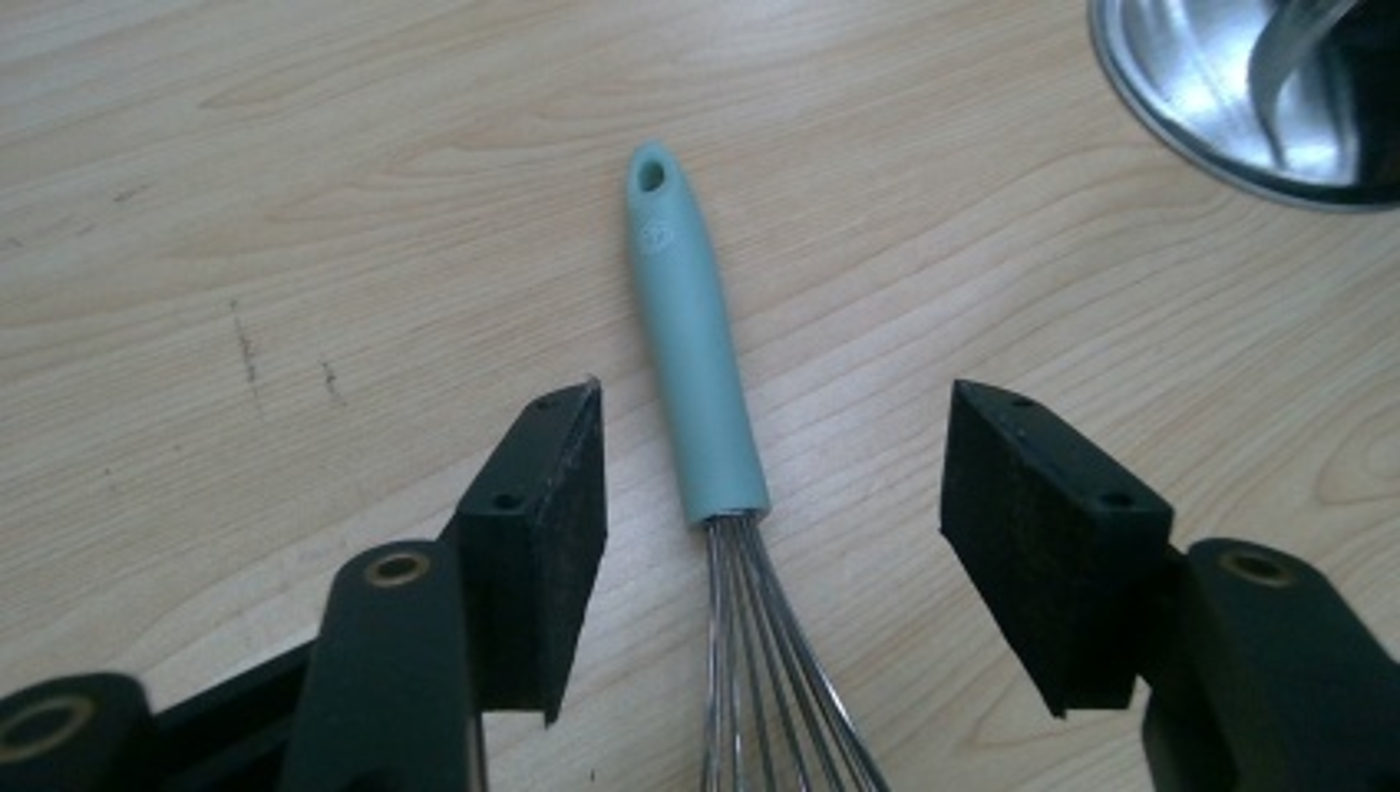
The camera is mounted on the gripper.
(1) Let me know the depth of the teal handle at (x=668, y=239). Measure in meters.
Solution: That's 0.199 m.
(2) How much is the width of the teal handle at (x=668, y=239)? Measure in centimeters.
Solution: Approximately 2.1 cm.
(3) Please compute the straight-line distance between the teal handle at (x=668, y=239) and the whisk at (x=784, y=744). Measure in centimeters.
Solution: ~13.5 cm
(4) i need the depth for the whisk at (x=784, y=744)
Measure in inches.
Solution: Around 6.9 in.
